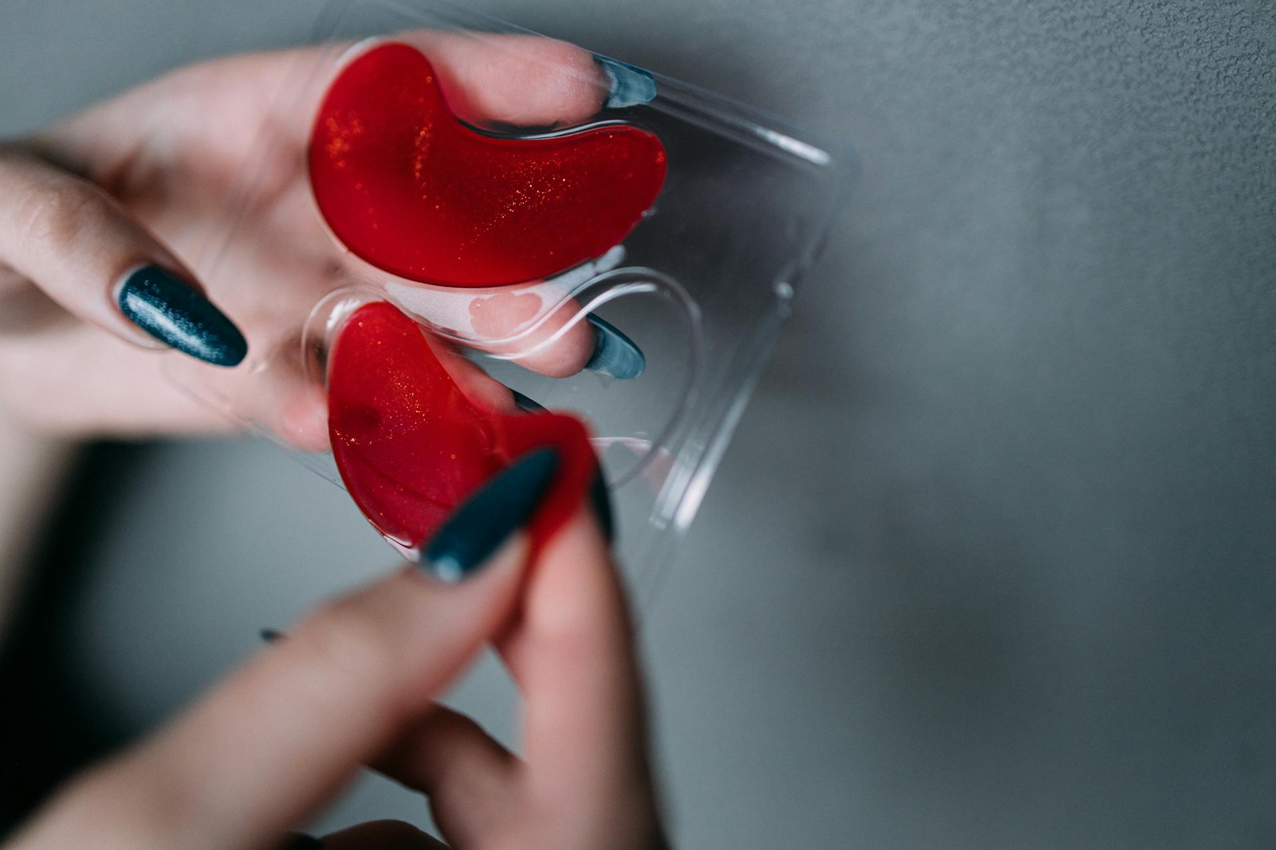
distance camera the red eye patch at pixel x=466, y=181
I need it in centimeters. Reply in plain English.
The red eye patch at pixel x=466, y=181 sits 18.1cm from the camera.
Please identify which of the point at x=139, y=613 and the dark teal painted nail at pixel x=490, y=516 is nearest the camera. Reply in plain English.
Of the point at x=139, y=613 and the dark teal painted nail at pixel x=490, y=516, the camera is closer to the dark teal painted nail at pixel x=490, y=516.
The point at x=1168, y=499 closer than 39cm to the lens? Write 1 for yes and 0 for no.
1
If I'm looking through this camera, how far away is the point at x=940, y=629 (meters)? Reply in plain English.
The range from the camera to the point at x=940, y=629 is 0.202m.
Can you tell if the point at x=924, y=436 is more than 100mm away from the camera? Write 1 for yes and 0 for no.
1
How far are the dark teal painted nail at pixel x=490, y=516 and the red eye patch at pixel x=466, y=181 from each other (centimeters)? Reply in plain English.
The vector from the dark teal painted nail at pixel x=490, y=516 to the red eye patch at pixel x=466, y=181 has a length of 7.4cm.
